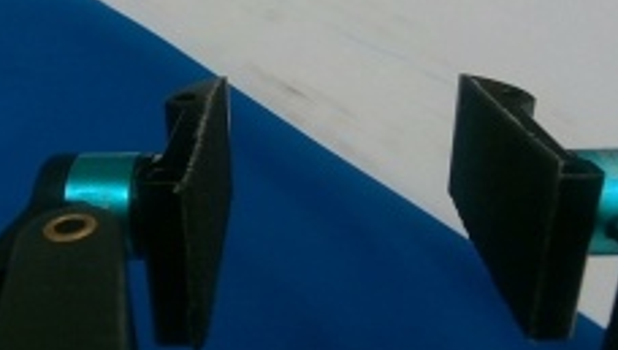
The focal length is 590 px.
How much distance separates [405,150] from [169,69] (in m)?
0.097

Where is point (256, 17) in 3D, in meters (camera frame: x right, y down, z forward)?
(-0.023, -0.069, 0.254)

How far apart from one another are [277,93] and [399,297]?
93 mm

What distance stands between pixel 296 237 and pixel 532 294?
10.8cm

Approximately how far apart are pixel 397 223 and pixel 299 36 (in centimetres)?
9.8

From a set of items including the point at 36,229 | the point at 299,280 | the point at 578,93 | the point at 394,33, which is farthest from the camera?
the point at 394,33

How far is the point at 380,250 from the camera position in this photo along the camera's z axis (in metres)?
0.185

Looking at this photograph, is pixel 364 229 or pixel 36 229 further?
pixel 364 229

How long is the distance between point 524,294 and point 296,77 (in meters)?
0.159

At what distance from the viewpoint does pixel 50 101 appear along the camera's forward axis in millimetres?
225

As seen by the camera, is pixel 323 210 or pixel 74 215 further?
pixel 323 210

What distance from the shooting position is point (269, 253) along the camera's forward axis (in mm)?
187

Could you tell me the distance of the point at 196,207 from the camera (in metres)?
0.083

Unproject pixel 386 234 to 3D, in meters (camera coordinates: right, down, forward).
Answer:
(0.024, 0.018, 0.188)

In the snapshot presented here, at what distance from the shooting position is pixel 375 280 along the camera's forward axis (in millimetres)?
180

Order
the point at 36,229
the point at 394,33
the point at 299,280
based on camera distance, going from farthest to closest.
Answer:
the point at 394,33 → the point at 299,280 → the point at 36,229

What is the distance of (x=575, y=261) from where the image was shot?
0.276 feet

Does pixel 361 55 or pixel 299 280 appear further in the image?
pixel 361 55

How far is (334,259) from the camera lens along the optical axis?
18.5 cm

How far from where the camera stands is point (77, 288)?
2.41 inches

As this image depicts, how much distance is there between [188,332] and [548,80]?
0.191 meters

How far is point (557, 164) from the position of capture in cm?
8.0

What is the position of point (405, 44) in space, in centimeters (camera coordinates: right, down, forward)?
(4.0, -5.4, 24.2)
